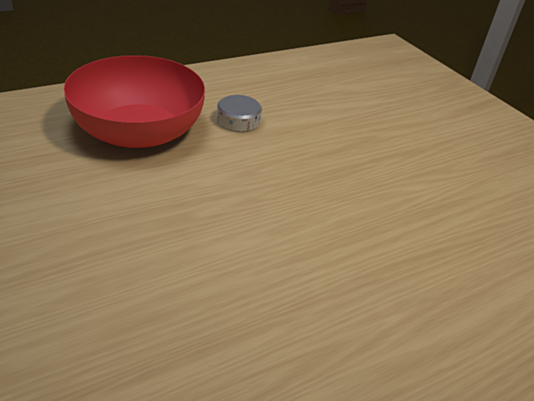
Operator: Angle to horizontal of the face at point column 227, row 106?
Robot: 0 degrees
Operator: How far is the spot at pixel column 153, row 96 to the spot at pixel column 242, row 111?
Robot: 186 mm
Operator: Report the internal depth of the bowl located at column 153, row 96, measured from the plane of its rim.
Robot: 78 mm
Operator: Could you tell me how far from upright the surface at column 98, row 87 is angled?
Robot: 32 degrees
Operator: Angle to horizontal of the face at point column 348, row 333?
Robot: 0 degrees
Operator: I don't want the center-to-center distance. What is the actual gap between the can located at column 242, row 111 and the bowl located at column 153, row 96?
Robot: 34 mm
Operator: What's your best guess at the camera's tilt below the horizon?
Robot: 39 degrees
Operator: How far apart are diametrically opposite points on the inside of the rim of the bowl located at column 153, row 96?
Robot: 235 mm
